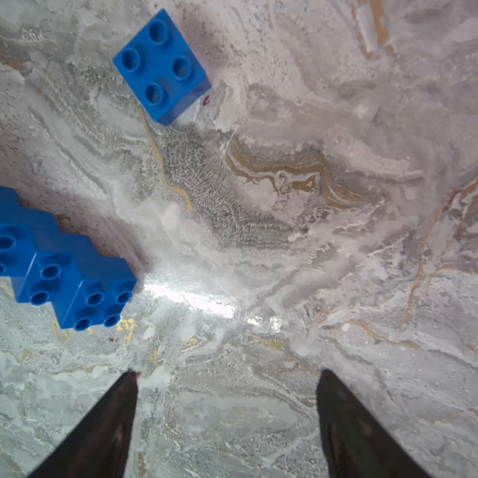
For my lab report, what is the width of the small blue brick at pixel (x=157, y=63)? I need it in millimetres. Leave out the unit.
31

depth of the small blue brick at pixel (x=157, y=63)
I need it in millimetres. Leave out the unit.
120

